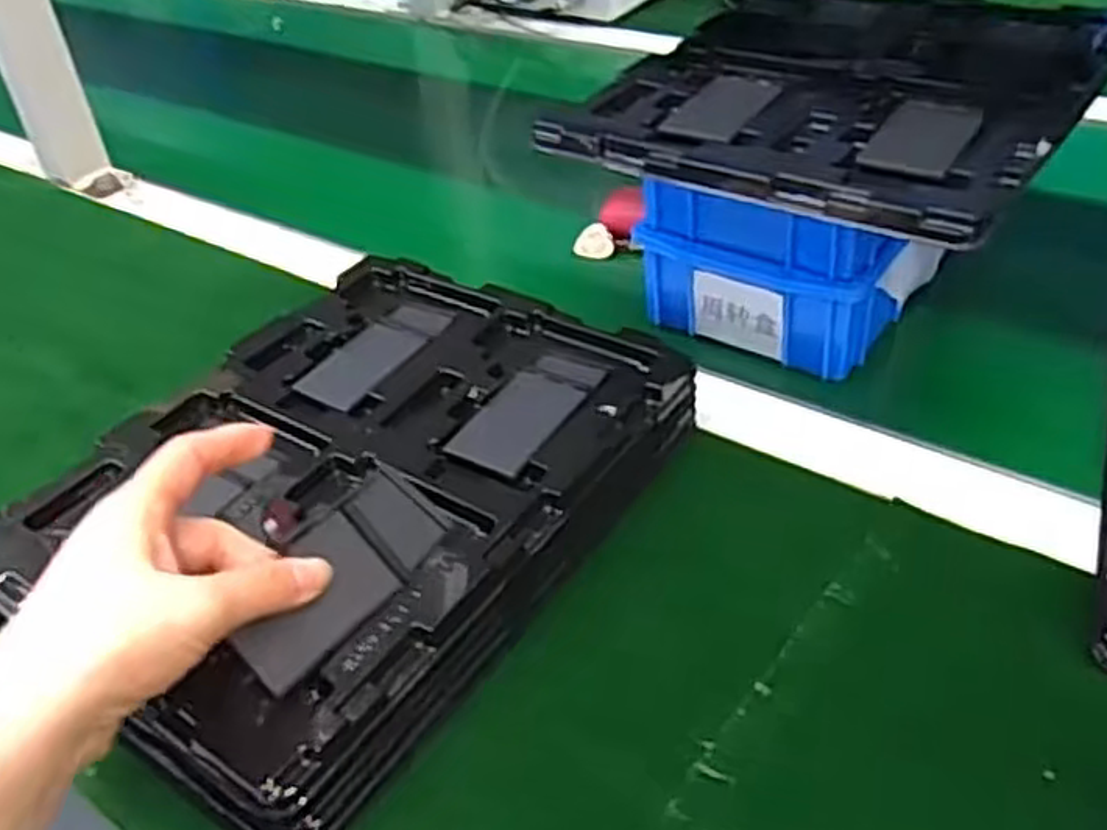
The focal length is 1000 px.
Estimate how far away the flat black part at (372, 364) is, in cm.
51.3
